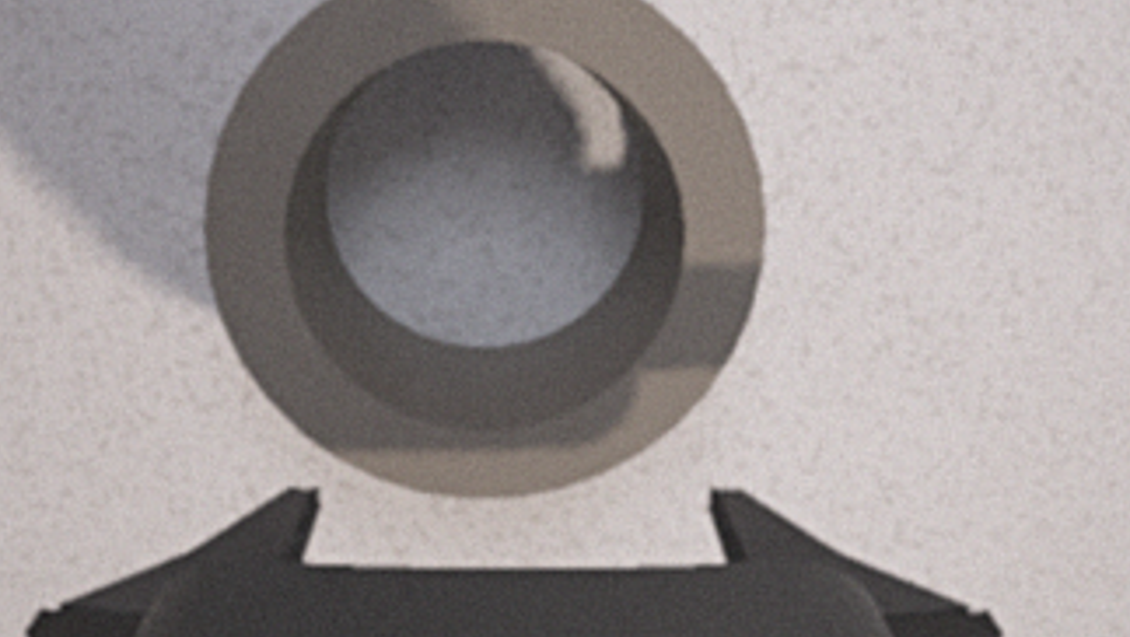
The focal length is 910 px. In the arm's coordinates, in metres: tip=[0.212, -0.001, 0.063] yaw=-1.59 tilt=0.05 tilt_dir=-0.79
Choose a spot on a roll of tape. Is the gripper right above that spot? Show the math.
Roll of tape: pixel (512, 390)
Spot straight below the gripper: (503, 323)
Gap right in the picture ≈ 0.002 m
Gap up in the picture ≈ -0.006 m
Picture right, in the arm's axes = (cos(yaw), sin(yaw)) = (cos(-1.59), sin(-1.59)) = (-0.019, -1.000)
Picture up, in the arm's axes = (-sin(yaw), cos(yaw)) = (1.000, -0.019)
Move = gap right · picture right + gap up · picture up = 0.002 · (-0.019, -1.000) + (-0.006) · (1.000, -0.019) = (-0.006, -0.002) m
New position = tip + move = (0.212, -0.001) + (-0.006, -0.002) = (0.206, -0.003) m
Distance to move = √((-0.006)² + (-0.002)²) = 0.006 m
Lined up (within 0.02 m)? 0.006 < 0.02, so yes
